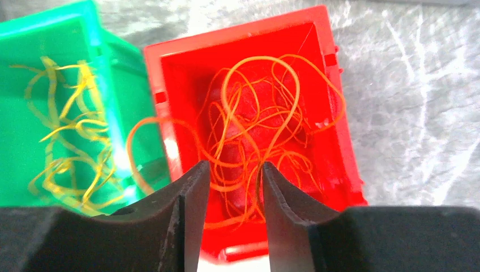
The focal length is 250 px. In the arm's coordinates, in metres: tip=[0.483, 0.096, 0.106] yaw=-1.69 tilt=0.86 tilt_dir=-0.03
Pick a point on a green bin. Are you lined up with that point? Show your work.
Green bin: at (60, 33)
Where the gripper would land if it went straight down: (247, 153)
Gap right in the picture ≈ -0.126 m
Gap up in the picture ≈ 0.090 m
Picture right, in the arm's axes = (cos(yaw), sin(yaw)) = (cos(-1.69), sin(-1.69)) = (-0.119, -0.993)
Picture up, in the arm's axes = (-sin(yaw), cos(yaw)) = (0.993, -0.119)
Move = gap right * picture right + gap up * picture up = -0.126 * (-0.119, -0.993) + 0.090 * (0.993, -0.119) = (0.104, 0.114) m
Target = tip + move = (0.483, 0.096) + (0.104, 0.114) = (0.587, 0.210) m
Length of the move = sqrt(0.104^2 + 0.114^2) = 0.154 m
Lined up (within 0.02 m)? 0.154 >= 0.02, so no
